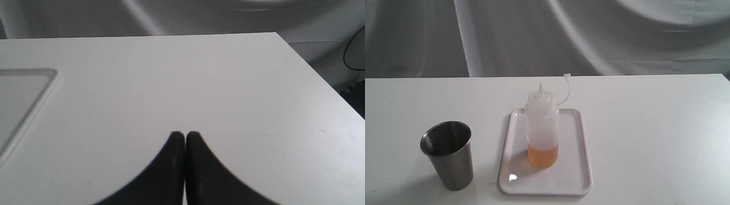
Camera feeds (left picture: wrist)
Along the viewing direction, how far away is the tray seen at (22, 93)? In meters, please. Along the camera's viewing axis, the tray seen at (22, 93) is 0.426m out.
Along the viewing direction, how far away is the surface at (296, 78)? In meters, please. Along the camera's viewing axis, the surface at (296, 78) is 0.505m out.
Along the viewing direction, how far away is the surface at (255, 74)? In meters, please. Along the camera's viewing axis, the surface at (255, 74) is 0.514m out.
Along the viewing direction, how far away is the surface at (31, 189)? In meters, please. Along the camera's viewing axis, the surface at (31, 189) is 0.281m out.
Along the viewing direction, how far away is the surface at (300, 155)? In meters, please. Along the camera's viewing axis, the surface at (300, 155) is 0.339m out.
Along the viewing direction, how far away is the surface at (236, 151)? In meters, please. Along the camera's viewing axis, the surface at (236, 151) is 0.340m out.
